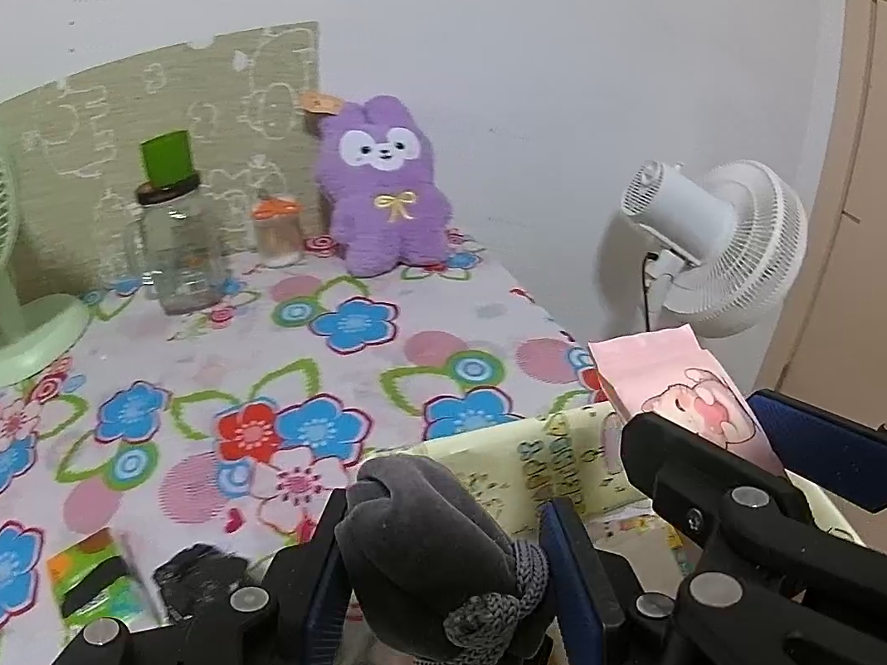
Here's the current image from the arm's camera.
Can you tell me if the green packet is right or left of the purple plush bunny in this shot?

left

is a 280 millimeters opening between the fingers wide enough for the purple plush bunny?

Yep

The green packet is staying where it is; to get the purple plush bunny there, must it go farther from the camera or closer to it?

closer

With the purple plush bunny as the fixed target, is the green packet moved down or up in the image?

up

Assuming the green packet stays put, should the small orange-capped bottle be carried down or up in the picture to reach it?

down

